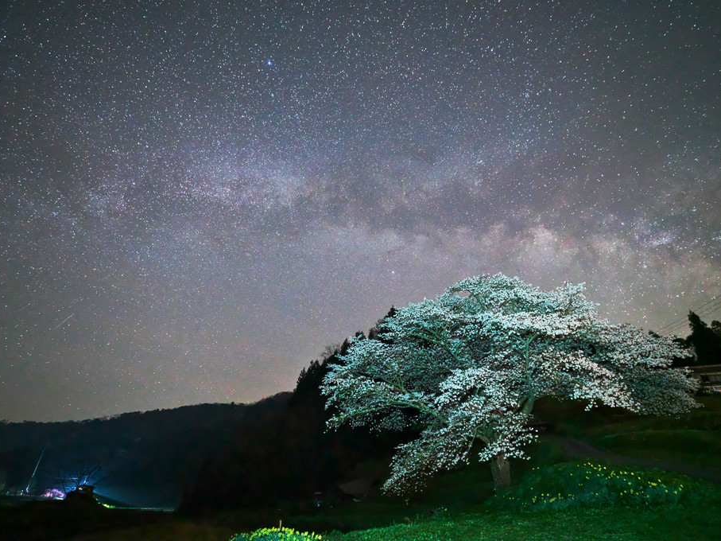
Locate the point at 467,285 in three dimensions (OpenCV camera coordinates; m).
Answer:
(6.48, 0.98, 22.41)

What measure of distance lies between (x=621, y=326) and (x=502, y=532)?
13059 millimetres

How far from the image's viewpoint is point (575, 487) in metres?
15.2

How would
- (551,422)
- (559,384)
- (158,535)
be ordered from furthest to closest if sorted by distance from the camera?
(551,422), (158,535), (559,384)

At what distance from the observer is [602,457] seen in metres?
25.3

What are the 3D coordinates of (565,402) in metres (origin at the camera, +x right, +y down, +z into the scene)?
(26.54, 17.30, 47.65)

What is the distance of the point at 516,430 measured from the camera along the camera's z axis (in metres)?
17.0

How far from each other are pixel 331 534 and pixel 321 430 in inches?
1716

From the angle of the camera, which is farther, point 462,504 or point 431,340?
point 462,504

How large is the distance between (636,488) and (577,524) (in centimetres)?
345

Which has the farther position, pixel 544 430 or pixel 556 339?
pixel 544 430

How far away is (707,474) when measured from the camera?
56.5 ft

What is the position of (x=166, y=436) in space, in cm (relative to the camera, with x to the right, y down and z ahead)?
(-4030, 3490, 8004)

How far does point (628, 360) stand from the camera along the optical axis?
738 inches

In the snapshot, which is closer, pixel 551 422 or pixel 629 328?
pixel 629 328

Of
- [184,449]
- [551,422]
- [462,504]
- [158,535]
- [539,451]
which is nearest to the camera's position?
[462,504]

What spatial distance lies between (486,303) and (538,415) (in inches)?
1288

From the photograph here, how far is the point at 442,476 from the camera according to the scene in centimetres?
3255

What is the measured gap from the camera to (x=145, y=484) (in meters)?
80.9

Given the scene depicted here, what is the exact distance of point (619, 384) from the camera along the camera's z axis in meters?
17.0

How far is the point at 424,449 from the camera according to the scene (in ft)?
59.5

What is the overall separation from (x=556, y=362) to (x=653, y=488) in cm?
585

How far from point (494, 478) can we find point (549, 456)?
10.9 metres
